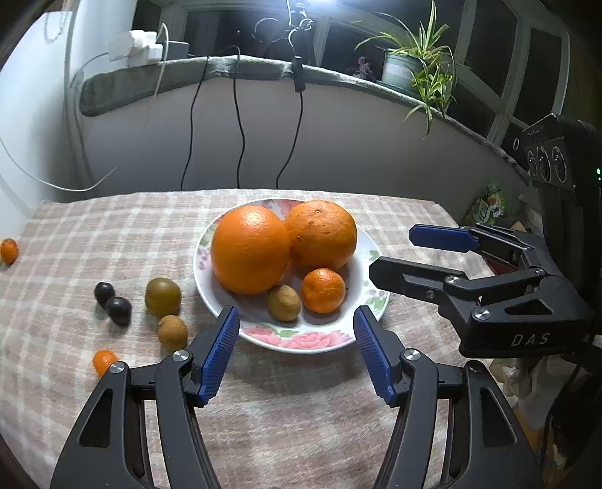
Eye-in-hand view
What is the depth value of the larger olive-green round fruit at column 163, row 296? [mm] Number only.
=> 161
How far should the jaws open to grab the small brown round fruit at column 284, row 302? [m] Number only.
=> 0.028
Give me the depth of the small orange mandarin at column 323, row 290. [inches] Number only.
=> 7.0
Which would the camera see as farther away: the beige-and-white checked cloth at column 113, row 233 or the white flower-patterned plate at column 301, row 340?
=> beige-and-white checked cloth
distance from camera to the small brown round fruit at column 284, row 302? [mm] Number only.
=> 172
